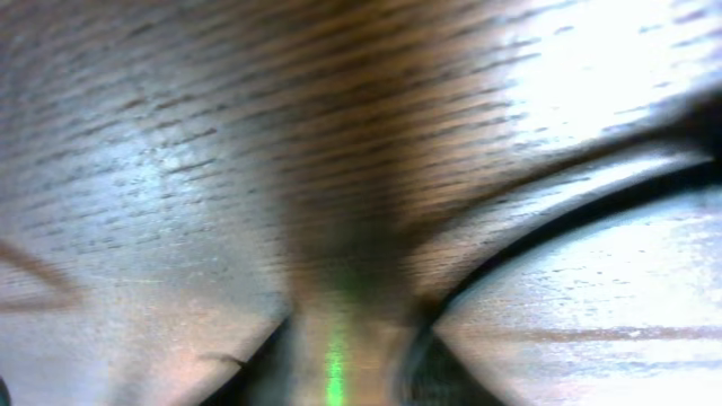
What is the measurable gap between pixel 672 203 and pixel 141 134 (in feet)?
0.27

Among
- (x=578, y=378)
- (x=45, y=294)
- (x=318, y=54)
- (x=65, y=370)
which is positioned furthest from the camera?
(x=65, y=370)

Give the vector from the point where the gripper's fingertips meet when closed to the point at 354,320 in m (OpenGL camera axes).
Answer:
(-0.001, 0.003, -0.004)

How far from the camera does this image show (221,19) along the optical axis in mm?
39

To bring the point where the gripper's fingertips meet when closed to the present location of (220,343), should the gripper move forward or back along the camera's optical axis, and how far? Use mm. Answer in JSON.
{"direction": "forward", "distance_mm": 22}

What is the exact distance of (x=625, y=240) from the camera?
0.07 m

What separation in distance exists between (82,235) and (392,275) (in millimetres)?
63

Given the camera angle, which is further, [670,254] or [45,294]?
[45,294]

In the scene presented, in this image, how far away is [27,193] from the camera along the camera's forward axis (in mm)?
63

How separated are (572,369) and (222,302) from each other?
0.12 m

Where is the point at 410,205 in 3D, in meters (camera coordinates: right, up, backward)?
(0.009, -0.001, -0.061)

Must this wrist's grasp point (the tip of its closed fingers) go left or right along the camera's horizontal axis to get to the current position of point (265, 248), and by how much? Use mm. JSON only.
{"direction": "left", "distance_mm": 18}

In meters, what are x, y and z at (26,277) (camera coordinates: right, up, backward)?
(-0.081, -0.019, -0.088)

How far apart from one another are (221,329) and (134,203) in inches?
2.29

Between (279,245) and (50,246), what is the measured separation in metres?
0.05

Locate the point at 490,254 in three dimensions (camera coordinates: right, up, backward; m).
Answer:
(0.026, -0.010, -0.072)

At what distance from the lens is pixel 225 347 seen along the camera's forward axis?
0.12 meters

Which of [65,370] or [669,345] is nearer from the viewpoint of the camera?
[669,345]

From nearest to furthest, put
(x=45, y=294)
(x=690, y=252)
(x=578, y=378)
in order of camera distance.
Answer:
(x=690, y=252) < (x=45, y=294) < (x=578, y=378)

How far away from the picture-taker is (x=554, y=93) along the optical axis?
44 millimetres

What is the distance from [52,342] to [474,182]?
14.9 centimetres

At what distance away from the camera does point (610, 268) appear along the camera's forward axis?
74mm

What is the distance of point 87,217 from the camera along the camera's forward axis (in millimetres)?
68

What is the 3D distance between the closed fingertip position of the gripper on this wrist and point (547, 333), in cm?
5.3

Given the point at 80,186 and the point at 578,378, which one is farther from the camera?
the point at 578,378

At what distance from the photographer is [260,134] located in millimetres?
50

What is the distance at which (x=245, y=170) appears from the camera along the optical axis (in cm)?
5.6
